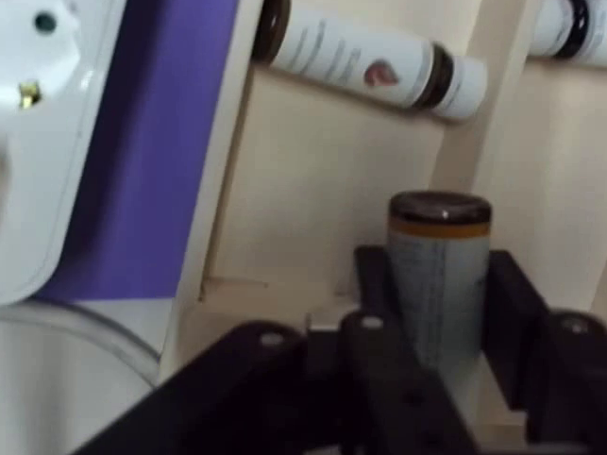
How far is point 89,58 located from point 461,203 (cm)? ~10.2 centimeters
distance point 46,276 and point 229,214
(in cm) ~6.9 centimeters
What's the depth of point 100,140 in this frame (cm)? ~22.6 centimeters
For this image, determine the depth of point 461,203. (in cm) ~15.8 centimeters
